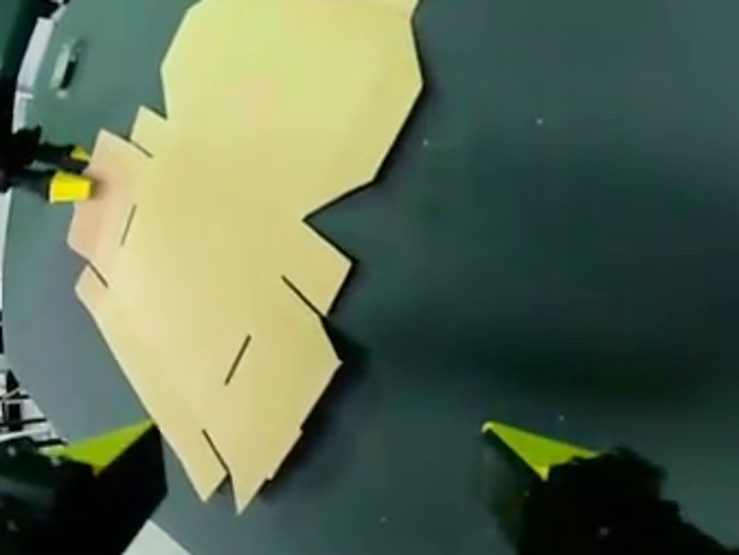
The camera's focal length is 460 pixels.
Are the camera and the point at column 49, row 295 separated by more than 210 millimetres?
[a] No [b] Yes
[b]
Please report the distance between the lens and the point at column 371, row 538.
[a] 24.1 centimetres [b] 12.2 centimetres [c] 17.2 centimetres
[a]
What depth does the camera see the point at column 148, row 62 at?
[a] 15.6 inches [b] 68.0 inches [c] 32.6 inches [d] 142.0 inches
[a]
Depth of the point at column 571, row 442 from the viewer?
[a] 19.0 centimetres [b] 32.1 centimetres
[a]
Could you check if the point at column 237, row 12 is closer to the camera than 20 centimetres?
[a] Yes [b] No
[b]
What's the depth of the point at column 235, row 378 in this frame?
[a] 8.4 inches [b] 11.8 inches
[b]
